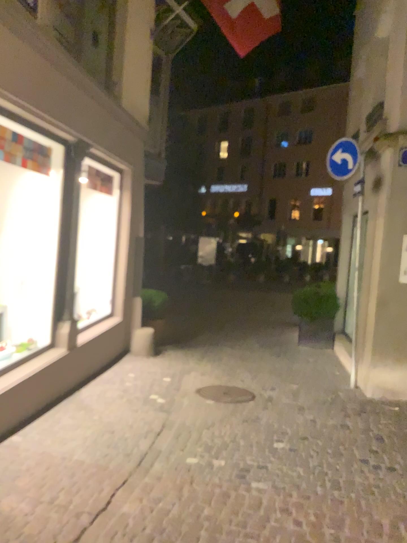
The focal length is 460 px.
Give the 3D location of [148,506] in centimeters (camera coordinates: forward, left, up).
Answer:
(294, 35, -155)

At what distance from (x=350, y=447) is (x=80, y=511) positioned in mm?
2365

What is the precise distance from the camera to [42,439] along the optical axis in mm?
3814

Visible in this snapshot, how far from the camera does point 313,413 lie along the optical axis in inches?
189

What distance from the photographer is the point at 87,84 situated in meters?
4.99

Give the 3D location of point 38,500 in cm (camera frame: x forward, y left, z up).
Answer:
(289, 104, -148)

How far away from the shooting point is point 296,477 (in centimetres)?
344

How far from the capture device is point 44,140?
4.31 meters

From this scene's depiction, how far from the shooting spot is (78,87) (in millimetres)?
4715

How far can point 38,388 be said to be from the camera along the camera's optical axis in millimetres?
4395

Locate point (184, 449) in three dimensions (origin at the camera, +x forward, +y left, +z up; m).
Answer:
(3.83, 0.15, -1.54)

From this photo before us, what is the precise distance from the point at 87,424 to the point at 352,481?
2340 millimetres

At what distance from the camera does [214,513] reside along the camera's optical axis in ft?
9.53

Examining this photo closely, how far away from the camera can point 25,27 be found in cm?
346
